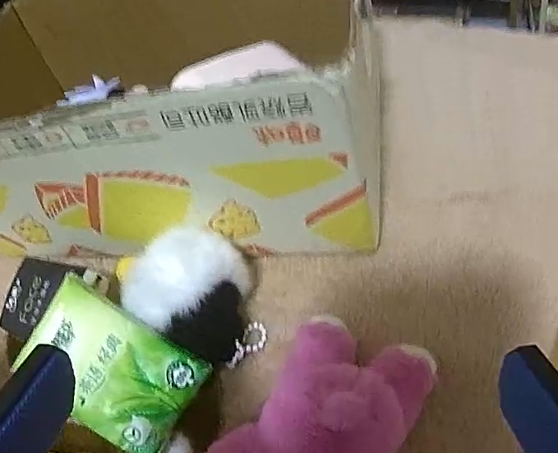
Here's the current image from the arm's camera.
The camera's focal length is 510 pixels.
How much farther away does pixel 482,180 sit than pixel 294,190? Round it. -> Approximately 0.04 m.
Okay, pixel 231,378 versus pixel 376,432: which one's closer to the camera? -> Should be pixel 376,432.
From the camera, how far is pixel 501,303? Round it. -> About 0.22 m from the camera.
Tell me if pixel 460,263 is beyond 0.5 m from the camera. -> No
I need the actual distance from pixel 231,378 to pixel 501,303, not the on-screen one. Round it. -> ~0.13 m
Quick one: depth of pixel 246,379? Round it. -> 0.23 m, roughly.
